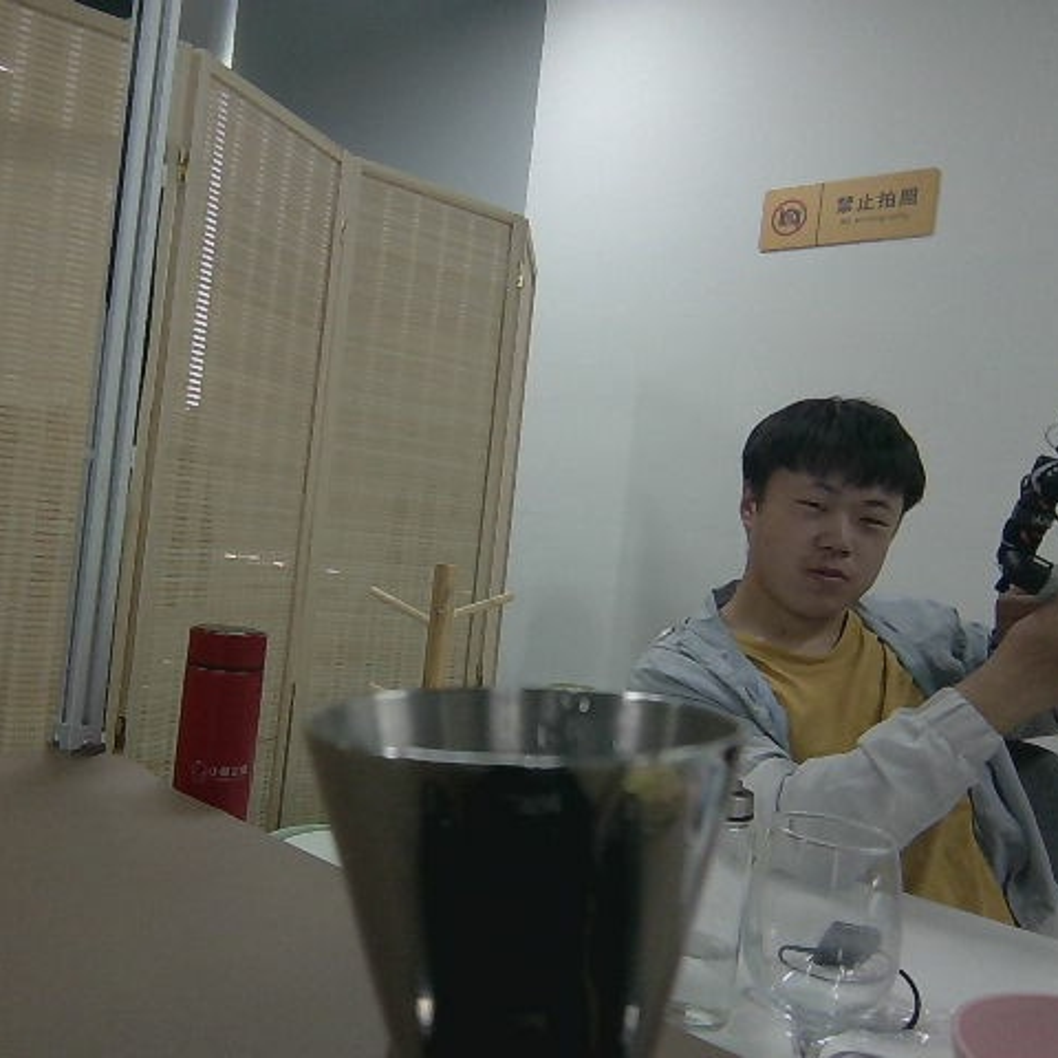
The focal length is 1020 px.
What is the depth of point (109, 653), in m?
0.862
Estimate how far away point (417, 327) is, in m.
1.855
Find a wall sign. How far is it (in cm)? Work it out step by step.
Pixel: (895, 203)
Edge pixels: (763, 218), (936, 201)
Apparent span = √((936 - 763)² + (218 - 201)²) = 174 px
Physical span ≈ 38.4 cm
Depth = focal length × physical span / apparent span = 1020 × 38.4 / 174 = 225.1 cm
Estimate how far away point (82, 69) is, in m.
1.331
